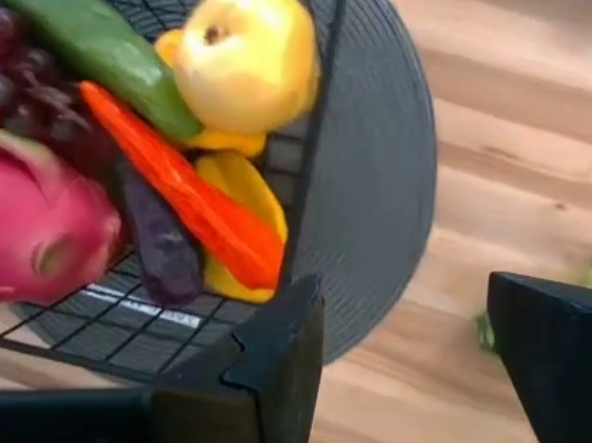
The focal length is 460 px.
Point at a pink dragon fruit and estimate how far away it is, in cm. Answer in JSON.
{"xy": [9, 220], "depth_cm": 22.7}
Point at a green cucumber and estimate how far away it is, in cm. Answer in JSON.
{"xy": [92, 39], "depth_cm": 23.8}
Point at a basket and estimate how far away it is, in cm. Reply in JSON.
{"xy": [105, 332], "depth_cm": 36.6}
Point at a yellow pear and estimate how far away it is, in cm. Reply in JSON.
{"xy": [245, 60], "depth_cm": 21.3}
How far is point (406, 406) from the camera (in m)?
0.356
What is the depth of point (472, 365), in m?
0.350
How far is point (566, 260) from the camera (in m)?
0.339
